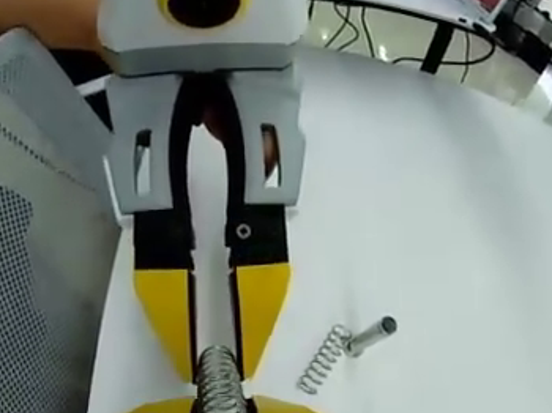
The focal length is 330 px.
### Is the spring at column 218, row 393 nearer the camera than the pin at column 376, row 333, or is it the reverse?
That would be the spring.

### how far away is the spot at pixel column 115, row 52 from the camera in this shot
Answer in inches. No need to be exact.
That's 4 inches.

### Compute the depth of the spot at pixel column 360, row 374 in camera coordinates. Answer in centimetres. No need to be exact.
Maybe 21 centimetres.

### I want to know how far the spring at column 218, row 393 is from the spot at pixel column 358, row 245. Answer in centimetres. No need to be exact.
Roughly 19 centimetres.

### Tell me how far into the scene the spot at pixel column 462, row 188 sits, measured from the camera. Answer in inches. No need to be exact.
14 inches or so.

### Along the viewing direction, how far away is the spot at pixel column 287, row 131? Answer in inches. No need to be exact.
The spot at pixel column 287, row 131 sits about 5 inches away.

